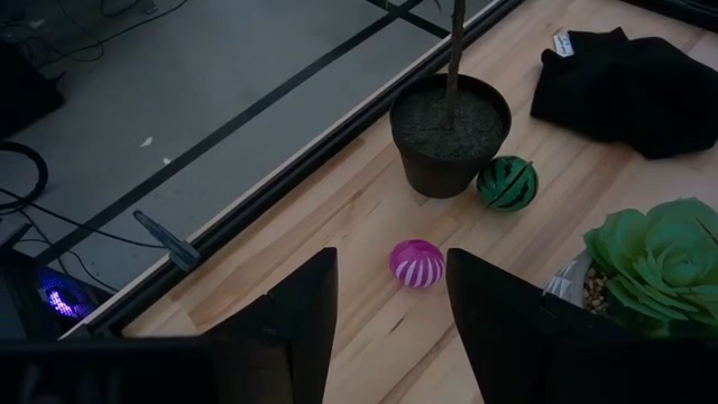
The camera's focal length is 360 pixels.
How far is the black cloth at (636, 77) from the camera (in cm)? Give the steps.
Physical span ≈ 12.8 cm
Opposite edges: (613, 141), (651, 37)
Span in the image = √((651 - 613)² + (141 - 37)²) = 111 px
Distance = focal length × physical span / span in the image = 360 × 12.8 / 111 = 41.5 cm
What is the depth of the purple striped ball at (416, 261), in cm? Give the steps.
Physical span ≈ 4.7 cm
Opposite edges: (416, 239), (416, 287)
Span in the image = 287 - 239 = 48 px
Distance = focal length × physical span / span in the image = 360 × 4.7 / 48 = 35.2 cm
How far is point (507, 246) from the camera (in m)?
0.39
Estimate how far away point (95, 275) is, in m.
1.39
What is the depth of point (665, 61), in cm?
39.9
